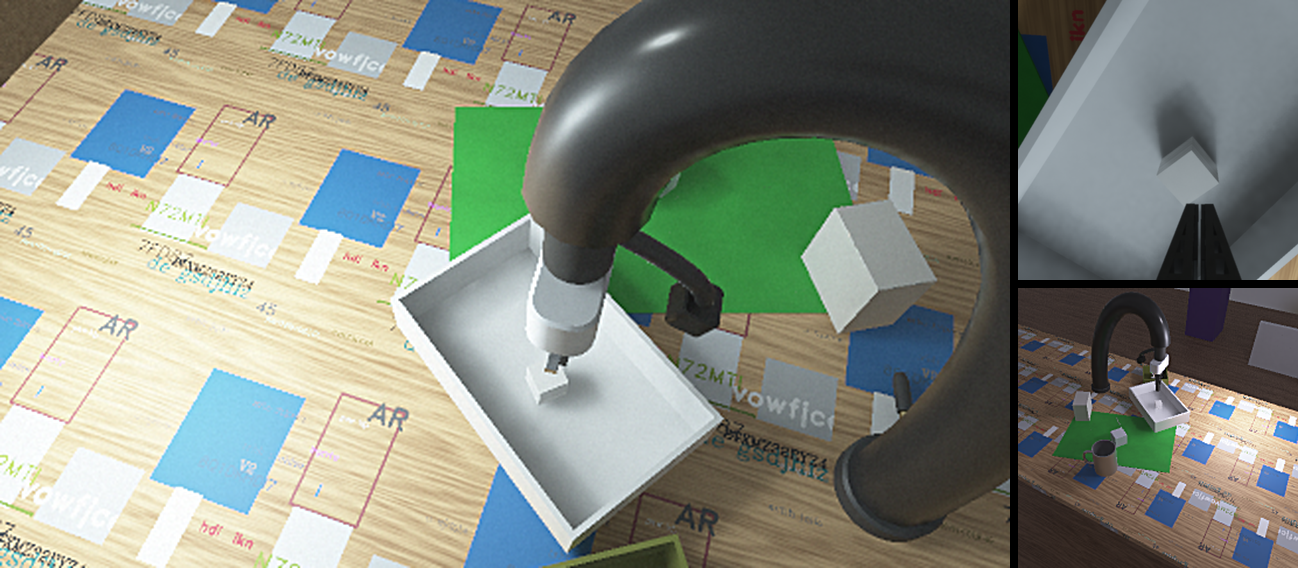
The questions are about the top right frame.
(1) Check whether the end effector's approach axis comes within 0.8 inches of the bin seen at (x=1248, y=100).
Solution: no
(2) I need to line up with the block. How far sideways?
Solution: The left/right displacement of the block relative to the tool tip is 0.3 inches to the left.
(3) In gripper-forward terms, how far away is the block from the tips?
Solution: The axial distance from the jaws to the block is 2.2 inches.
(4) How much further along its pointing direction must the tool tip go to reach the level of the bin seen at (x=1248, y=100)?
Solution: The along-axis distance from the fingertips to the bin seen at (x=1248, y=100) works out to 3.4 inches.
